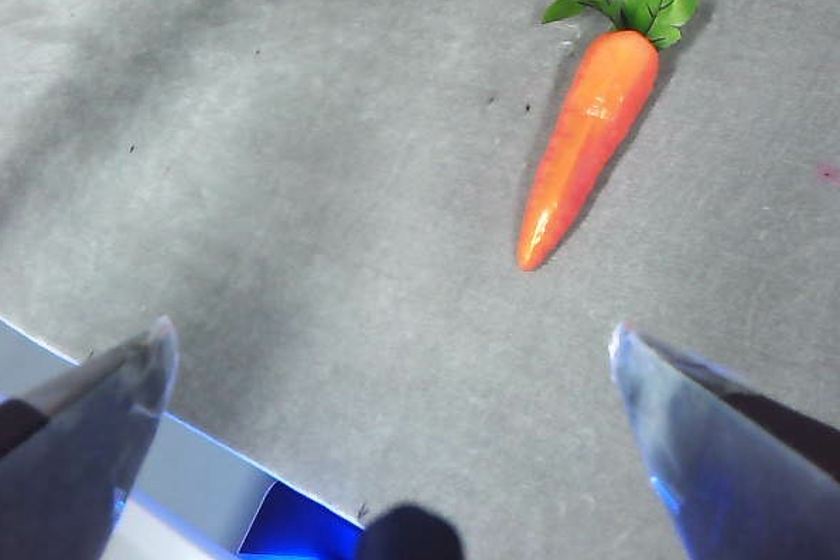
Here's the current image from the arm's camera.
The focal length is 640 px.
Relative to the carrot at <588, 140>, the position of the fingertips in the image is lower.
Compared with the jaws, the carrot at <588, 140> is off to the right.
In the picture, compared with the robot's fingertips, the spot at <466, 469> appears lower.
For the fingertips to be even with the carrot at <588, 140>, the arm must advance 21.6 cm.
